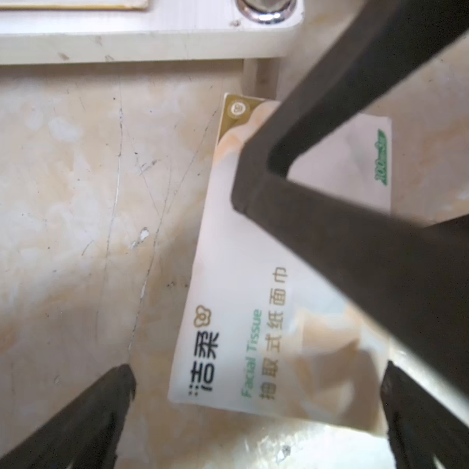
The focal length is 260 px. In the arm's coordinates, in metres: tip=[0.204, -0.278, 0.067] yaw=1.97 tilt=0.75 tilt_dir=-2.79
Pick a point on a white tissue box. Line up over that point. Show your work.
White tissue box: pixel (239, 325)
Going straight down, the gripper lands at: (252, 378)
Offset right in the image ≈ -0.005 m
Offset up in the image ≈ 0.017 m
Image right, in the arm's axes = (cos(yaw), sin(yaw)) = (cos(1.97), sin(1.97)) = (-0.389, 0.921)
Image up, in the arm's axes = (-sin(yaw), cos(yaw)) = (-0.921, -0.389)
Move = offset right × image right + offset up × image up = -0.005 × (-0.389, 0.921) + 0.017 × (-0.921, -0.389) = (-0.014, -0.011) m
Target = tip + move = (0.204, -0.278) + (-0.014, -0.011) = (0.190, -0.289) m
Distance to move = √((-0.014)² + (-0.011)²) = 0.018 m
Already lined up (within 0.02 m)? 0.018 < 0.02, so yes
